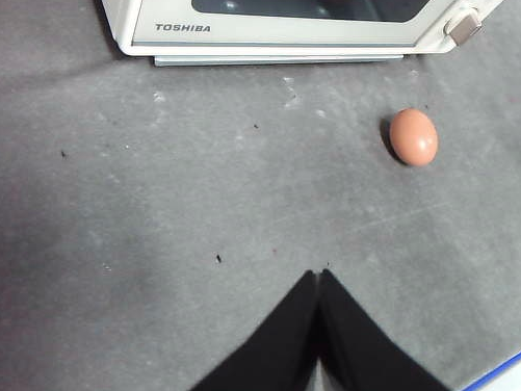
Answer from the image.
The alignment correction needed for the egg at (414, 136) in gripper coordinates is 90 millimetres right and 58 millimetres down.
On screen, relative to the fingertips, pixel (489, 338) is lower.
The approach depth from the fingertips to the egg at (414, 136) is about 329 millimetres.
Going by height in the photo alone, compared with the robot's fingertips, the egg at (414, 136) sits higher.
